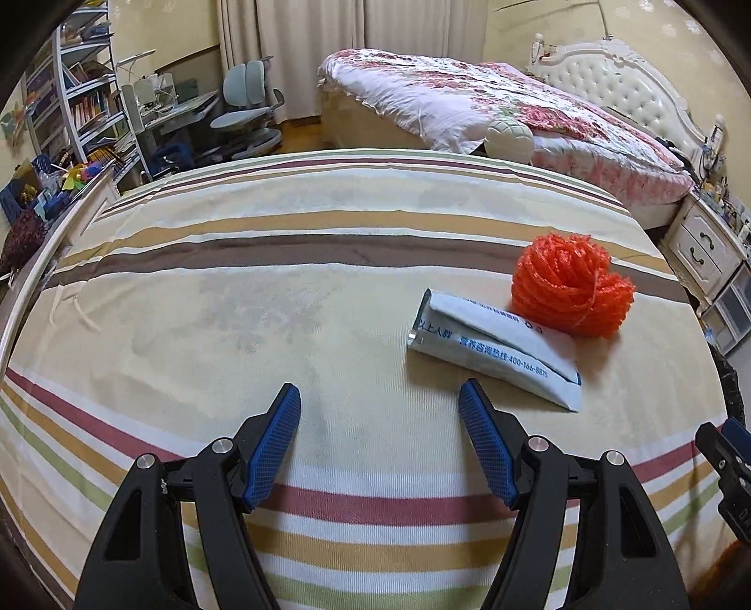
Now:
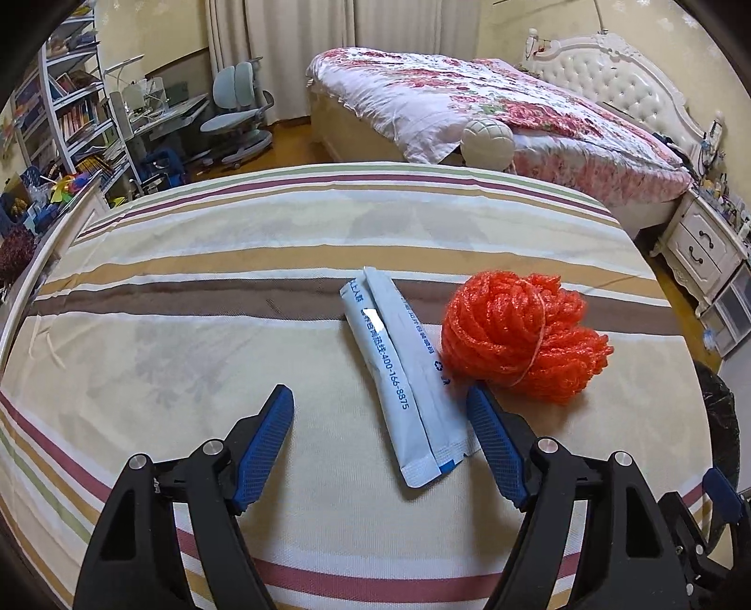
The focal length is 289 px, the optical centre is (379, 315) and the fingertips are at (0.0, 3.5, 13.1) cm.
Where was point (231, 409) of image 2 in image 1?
[336, 345]
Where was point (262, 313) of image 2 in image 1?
[354, 261]
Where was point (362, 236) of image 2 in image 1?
[430, 206]
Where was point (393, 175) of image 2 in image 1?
[441, 161]
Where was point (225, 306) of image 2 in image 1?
[312, 255]
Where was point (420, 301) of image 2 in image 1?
[493, 257]
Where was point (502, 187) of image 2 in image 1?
[535, 178]
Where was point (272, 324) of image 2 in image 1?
[366, 270]
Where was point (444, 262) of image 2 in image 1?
[504, 230]
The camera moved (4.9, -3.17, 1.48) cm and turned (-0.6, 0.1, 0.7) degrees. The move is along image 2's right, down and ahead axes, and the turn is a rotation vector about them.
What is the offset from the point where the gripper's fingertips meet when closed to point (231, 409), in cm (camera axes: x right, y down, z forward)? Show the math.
In image 1: (336, 345)
Lens distortion: too large to triangulate
Estimated depth ≈ 11.9 cm
Right of the camera ≈ -7.0 cm
Down from the camera ≈ 4.5 cm
Offset = (right, down, depth) - fingertips = (-7.0, 4.5, 11.9) - (0.0, 3.5, 13.1) = (-7.0, 1.0, -1.2) cm
Between the fingers? no
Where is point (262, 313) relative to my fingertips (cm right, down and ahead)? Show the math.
In image 1: (354, 261)
Lens distortion: small
With the camera's turn undone = (354, 261) rotated by (0.6, -0.1, -0.7) degrees = (353, 258)
Shift in x = 353 - 262 = 91 px
Pixels from centre = 353 - 379 = -26 px
Depth = (focal length · move right - pixels from centre · move ahead) / shift = (289 · 4.9 - (-26) · 1.48) / 91 = (1416.1 - (-38.48)) / 91 = 1454.58 / 91 = 16.0 cm
Right of the camera ≈ -6.9 cm
Down from the camera ≈ -0.1 cm
Offset = (right, down, depth) - fingertips = (-6.9, -0.1, 16.0) - (0.0, 3.5, 13.1) = (-6.9, -3.6, 2.9) cm
Between the fingers? no
